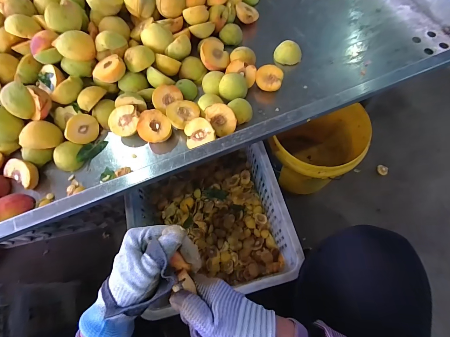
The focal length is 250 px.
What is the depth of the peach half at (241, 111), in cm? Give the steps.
Edges: (235, 98), (248, 122)
Actual span ~ 5.5 cm
Apparent span = sqrt((248 - 235)**2 + (122 - 98)**2) = 27 px
Depth = focal length * actual span / apparent span = 250 * 5.5 / 27 = 50.9 cm
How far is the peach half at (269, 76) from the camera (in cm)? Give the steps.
Edges: (255, 77), (283, 77)
Actual span ~ 6.1 cm
Apparent span = 283 - 255 = 28 px
Depth = focal length * actual span / apparent span = 250 * 6.1 / 28 = 54.5 cm
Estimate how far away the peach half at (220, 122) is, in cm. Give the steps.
Edges: (212, 104), (231, 133)
Actual span ~ 6.9 cm
Apparent span = sqrt((231 - 212)**2 + (133 - 104)**2) = 35 px
Depth = focal length * actual span / apparent span = 250 * 6.9 / 35 = 49.3 cm
